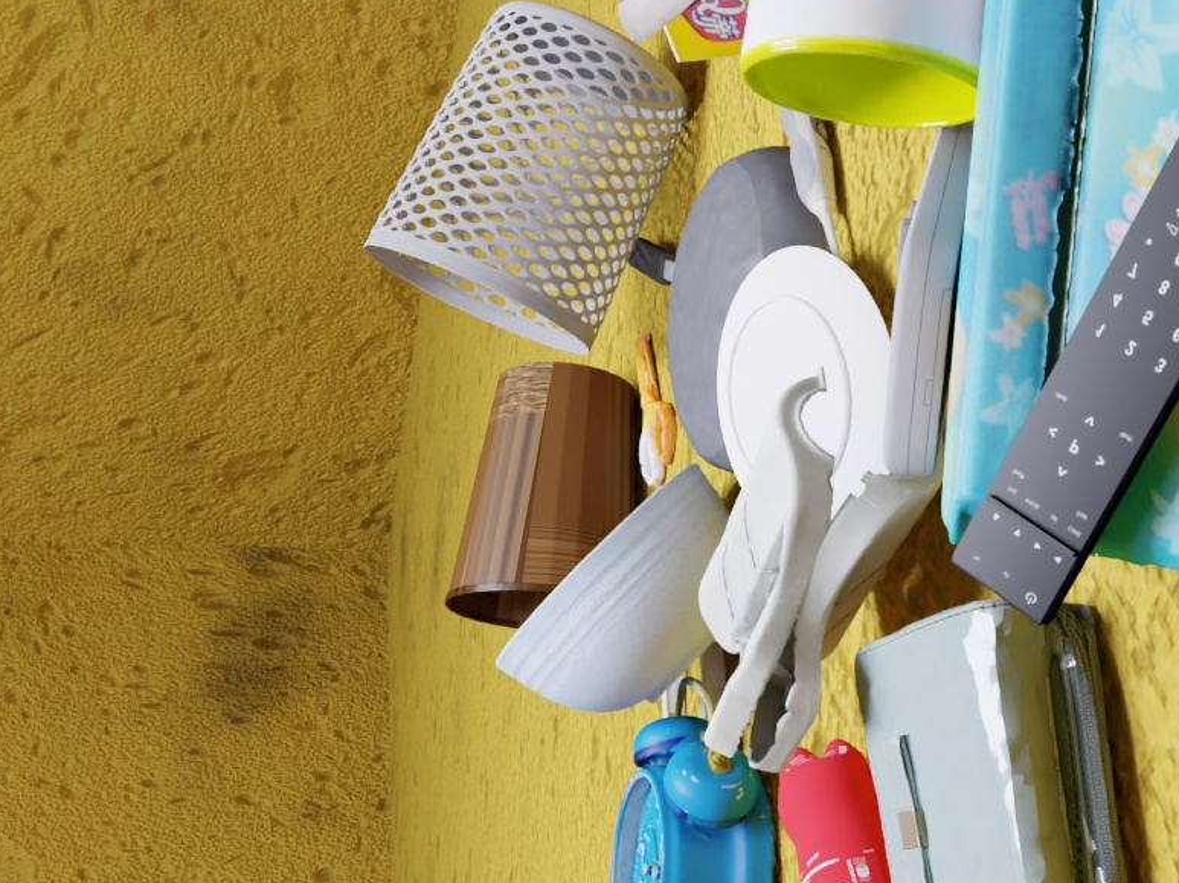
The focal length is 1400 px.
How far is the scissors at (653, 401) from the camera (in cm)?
97.0
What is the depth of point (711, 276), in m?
0.805
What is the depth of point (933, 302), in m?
0.448
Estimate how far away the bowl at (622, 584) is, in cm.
74.7
